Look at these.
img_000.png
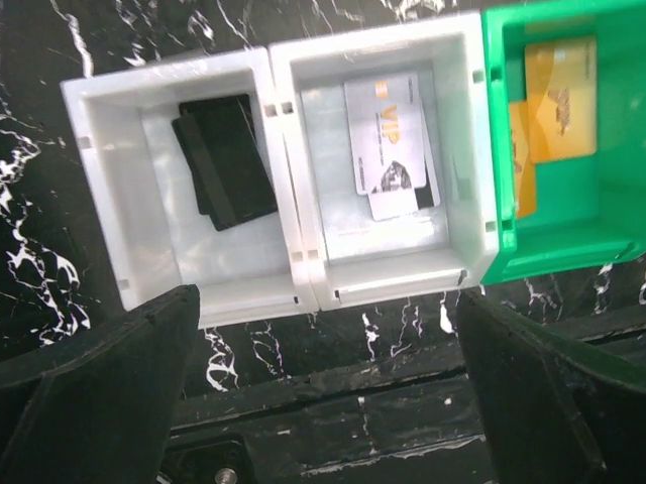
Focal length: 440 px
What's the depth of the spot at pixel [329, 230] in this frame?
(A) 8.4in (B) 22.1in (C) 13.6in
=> C
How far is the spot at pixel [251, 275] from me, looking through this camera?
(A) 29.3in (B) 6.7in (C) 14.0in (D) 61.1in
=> C
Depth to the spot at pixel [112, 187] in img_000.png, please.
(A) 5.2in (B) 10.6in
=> B
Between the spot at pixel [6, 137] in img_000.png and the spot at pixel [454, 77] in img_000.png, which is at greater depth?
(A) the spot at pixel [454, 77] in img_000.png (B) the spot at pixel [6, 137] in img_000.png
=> B
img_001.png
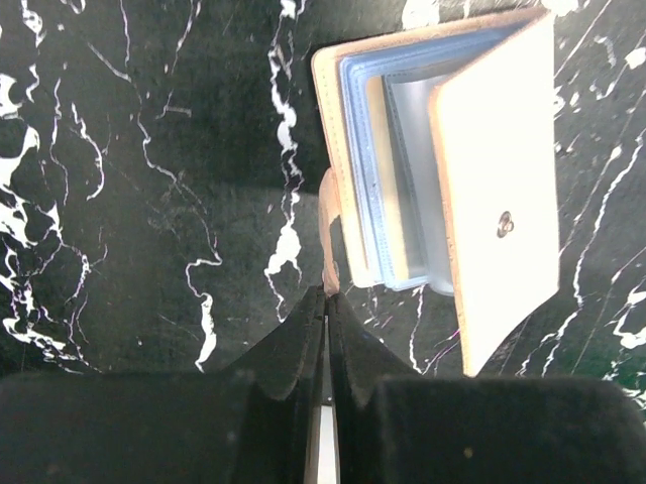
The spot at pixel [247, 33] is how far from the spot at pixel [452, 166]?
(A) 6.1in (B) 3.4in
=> B
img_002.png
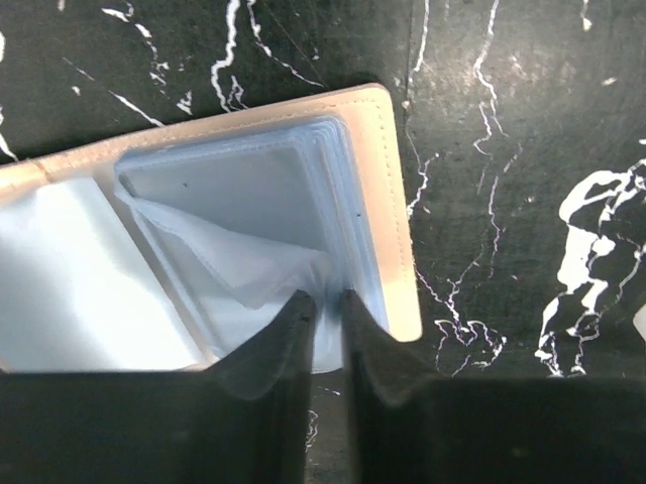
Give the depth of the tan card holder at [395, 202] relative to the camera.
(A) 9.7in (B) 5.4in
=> B
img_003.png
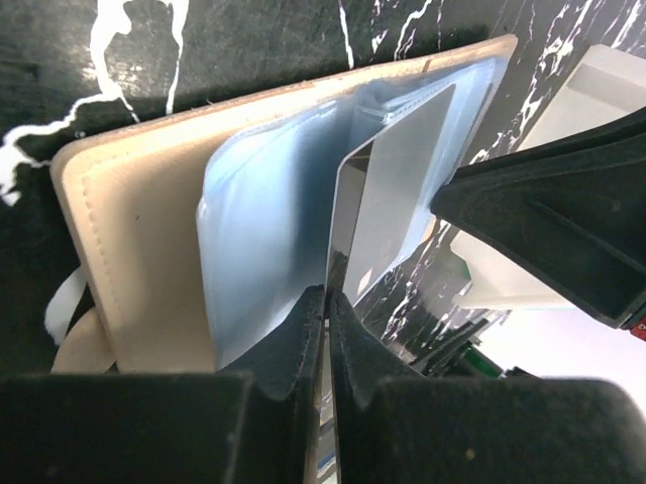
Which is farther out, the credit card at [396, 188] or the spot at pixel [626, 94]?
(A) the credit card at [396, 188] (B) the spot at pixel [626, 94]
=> B
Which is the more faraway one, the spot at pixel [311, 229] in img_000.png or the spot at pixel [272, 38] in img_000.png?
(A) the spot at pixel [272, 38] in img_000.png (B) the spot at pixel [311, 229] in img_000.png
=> A
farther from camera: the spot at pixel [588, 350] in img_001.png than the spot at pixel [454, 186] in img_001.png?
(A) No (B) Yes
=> B
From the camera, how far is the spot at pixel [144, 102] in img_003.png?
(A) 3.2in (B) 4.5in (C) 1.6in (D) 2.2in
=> A
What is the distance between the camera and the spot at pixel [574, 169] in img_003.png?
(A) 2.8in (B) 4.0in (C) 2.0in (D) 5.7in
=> D
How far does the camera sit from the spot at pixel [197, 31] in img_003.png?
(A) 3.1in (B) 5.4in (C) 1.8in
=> A
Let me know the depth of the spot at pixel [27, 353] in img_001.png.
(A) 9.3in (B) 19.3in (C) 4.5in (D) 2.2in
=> A
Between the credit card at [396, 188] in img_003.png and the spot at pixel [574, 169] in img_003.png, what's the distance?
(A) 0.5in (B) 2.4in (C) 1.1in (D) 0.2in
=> B
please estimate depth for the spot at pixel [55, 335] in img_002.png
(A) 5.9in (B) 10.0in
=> A
